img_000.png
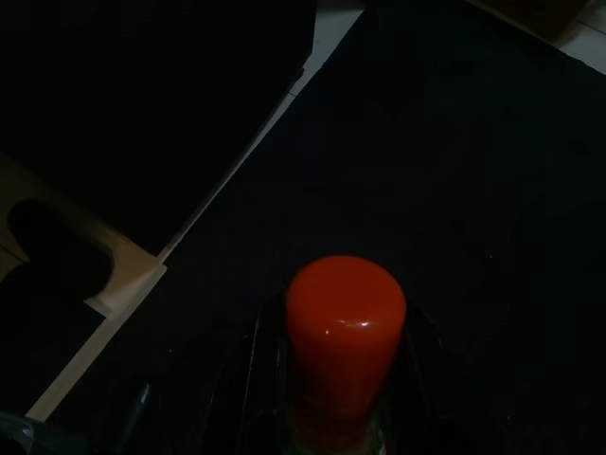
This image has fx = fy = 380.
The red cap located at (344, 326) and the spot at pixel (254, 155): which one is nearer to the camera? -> The red cap located at (344, 326).
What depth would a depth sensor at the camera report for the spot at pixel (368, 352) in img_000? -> 0.072 meters.
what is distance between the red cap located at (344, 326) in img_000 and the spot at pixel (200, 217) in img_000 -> 0.604 meters.
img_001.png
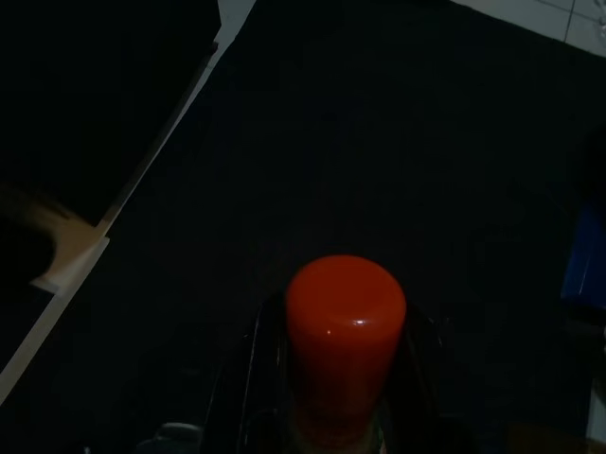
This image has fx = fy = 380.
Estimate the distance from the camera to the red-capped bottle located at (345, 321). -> 0.070 meters.
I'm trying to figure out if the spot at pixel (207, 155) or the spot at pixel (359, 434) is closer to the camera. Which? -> The spot at pixel (359, 434).
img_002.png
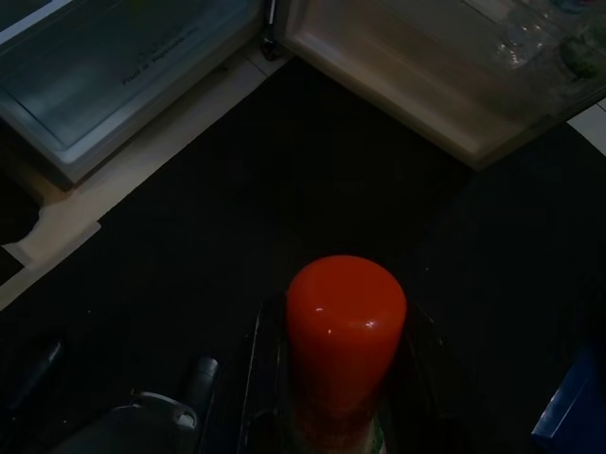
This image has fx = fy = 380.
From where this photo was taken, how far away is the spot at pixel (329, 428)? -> 0.086 meters.
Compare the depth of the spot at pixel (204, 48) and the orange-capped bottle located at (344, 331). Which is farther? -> The spot at pixel (204, 48).
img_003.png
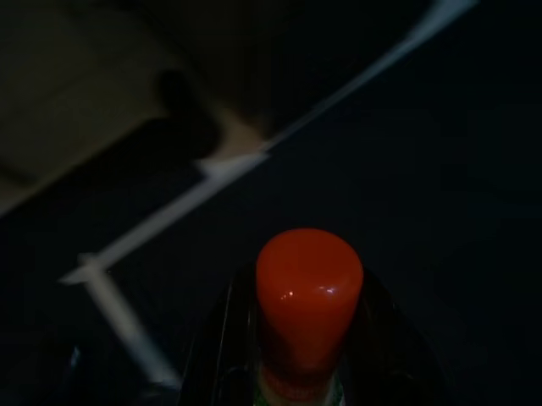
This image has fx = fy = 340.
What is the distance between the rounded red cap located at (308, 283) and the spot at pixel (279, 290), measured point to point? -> 0.006 meters.
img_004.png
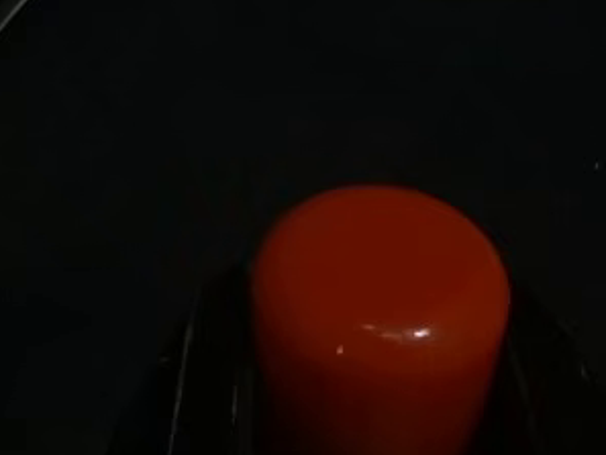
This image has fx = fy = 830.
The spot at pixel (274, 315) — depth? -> 0.077 meters.
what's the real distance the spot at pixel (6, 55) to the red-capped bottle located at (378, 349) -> 0.621 meters.
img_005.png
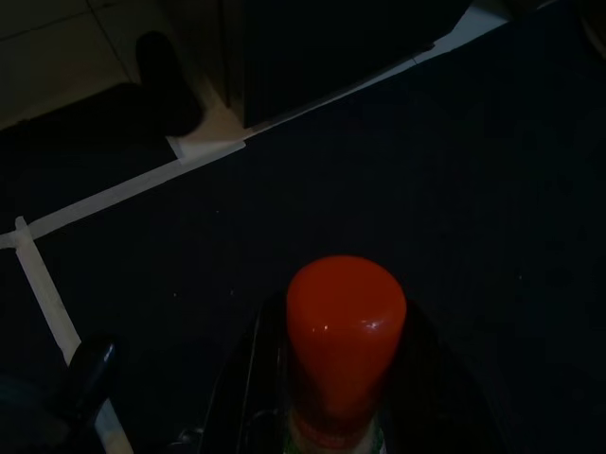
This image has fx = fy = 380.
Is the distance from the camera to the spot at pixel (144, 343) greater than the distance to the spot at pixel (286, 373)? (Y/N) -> Y.
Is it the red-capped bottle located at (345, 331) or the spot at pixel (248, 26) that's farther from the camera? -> The spot at pixel (248, 26).
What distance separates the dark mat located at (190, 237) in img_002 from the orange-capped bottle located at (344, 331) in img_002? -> 0.576 meters.
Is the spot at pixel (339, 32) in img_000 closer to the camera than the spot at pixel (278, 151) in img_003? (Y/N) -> N.
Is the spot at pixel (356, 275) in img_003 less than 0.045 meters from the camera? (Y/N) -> N.
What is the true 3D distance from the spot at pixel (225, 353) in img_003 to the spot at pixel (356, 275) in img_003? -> 0.032 meters.
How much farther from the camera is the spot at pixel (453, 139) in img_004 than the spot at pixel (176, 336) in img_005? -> 0.092 meters.
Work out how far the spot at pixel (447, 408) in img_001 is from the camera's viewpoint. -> 0.065 meters.
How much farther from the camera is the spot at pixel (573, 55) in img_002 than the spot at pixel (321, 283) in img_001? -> 0.231 meters.
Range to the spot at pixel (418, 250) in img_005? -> 0.628 meters.
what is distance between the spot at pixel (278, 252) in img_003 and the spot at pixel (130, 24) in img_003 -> 0.976 meters.
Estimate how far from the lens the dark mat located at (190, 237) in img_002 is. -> 0.614 meters.
